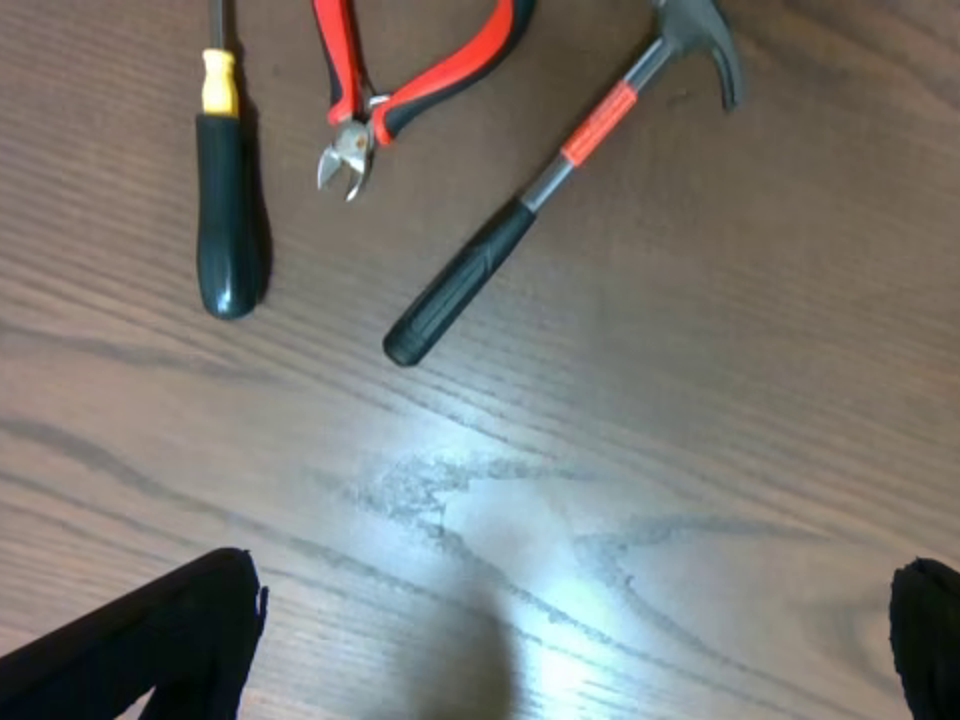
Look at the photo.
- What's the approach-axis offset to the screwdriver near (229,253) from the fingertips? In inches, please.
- Something like 6.6 inches.
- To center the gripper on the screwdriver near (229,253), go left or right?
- Confirmed: left.
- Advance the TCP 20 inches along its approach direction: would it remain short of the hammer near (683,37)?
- No
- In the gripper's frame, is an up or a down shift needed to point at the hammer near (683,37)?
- The gripper should go up.
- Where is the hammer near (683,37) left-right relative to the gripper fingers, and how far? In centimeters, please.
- About 4.0 centimeters to the right, I think.
